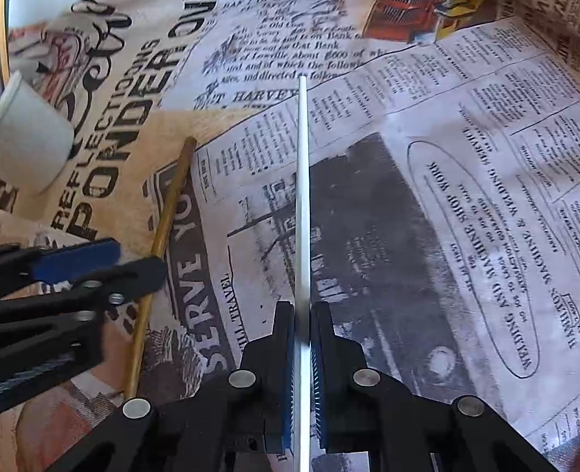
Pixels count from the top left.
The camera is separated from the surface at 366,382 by 8 cm.
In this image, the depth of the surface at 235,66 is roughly 23 cm.
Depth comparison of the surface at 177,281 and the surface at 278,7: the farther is the surface at 278,7.
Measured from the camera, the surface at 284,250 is 17 cm away.
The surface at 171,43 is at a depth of 27 cm.
